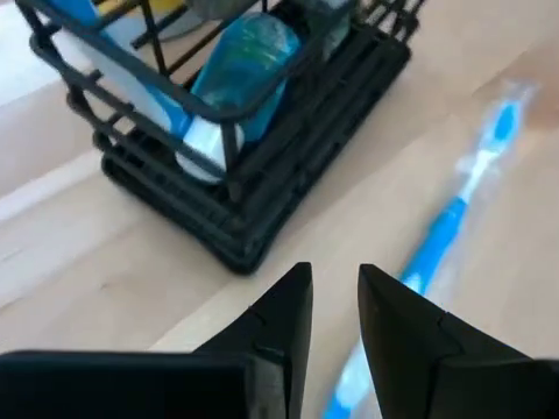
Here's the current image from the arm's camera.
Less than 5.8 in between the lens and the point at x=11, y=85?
nope
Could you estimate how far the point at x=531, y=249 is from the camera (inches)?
6.9 in
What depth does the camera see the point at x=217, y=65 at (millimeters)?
166 mm
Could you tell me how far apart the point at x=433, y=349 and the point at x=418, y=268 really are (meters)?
0.108 m
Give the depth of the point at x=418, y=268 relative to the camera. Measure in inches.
6.3 in
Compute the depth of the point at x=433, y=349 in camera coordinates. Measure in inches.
2.3 in
